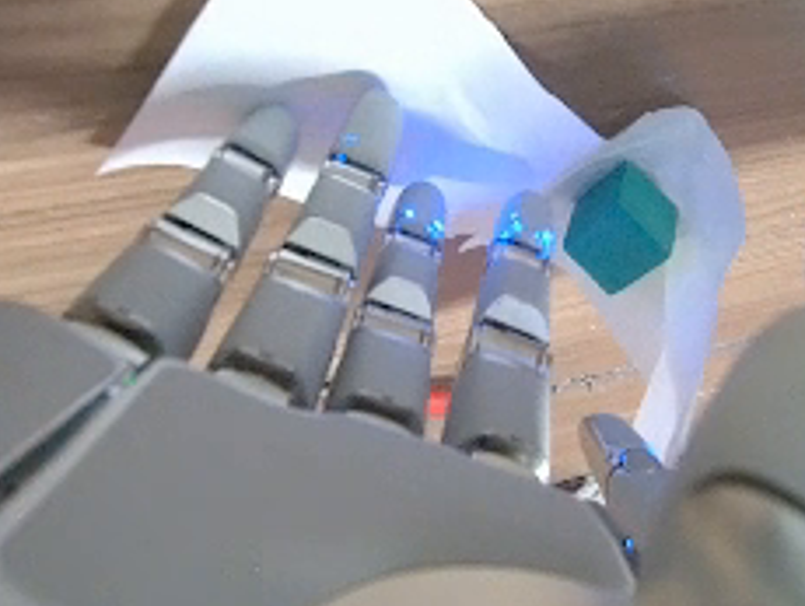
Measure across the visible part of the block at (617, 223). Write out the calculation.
Actual span ~ 2.4 cm
Opposite edges: (585, 191), (659, 266)
Span in pixels = sqrt((659 - 585)**2 + (266 - 191)**2) = 105 px
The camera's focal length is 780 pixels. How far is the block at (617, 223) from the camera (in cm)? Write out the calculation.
Depth = focal length * actual span / span in pixels = 780 * 2.4 / 105 = 17.8 cm
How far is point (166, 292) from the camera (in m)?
0.107
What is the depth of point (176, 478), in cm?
6.2
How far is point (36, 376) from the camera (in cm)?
6.8
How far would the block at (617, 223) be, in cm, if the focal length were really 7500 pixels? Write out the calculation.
Depth = focal length * actual span / span in pixels = 7500 * 2.4 / 105 = 171.4 cm
